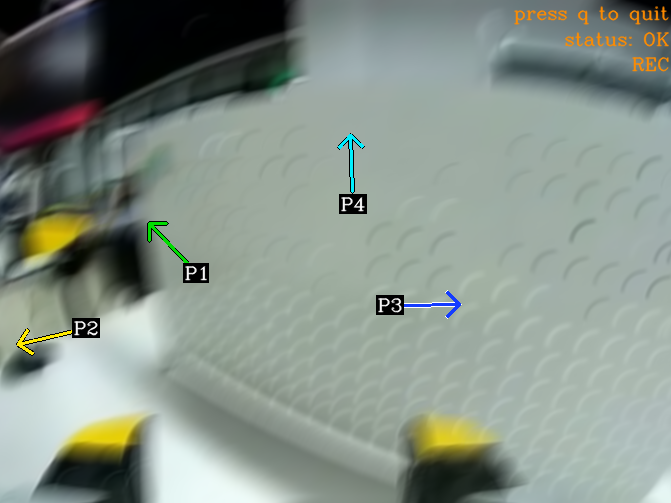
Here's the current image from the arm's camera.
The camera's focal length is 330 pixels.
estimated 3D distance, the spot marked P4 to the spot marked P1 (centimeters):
31.5
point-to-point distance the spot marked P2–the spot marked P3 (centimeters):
292.9
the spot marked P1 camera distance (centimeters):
40.7
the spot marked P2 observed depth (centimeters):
162.6
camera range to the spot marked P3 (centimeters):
23.8
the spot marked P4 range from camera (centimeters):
24.6
